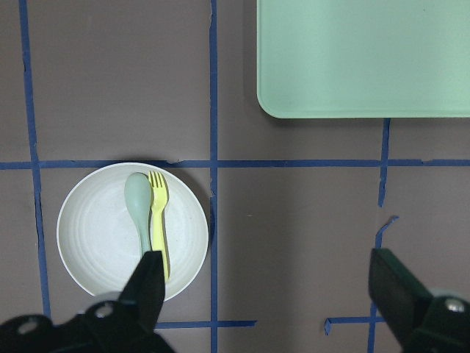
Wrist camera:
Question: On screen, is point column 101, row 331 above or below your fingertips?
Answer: below

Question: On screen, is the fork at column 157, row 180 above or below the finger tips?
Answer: above

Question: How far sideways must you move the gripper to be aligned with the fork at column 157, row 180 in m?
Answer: 0.130 m left

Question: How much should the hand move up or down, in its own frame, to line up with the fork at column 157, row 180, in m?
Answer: 0.030 m down

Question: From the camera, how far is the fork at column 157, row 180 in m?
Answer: 0.459 m

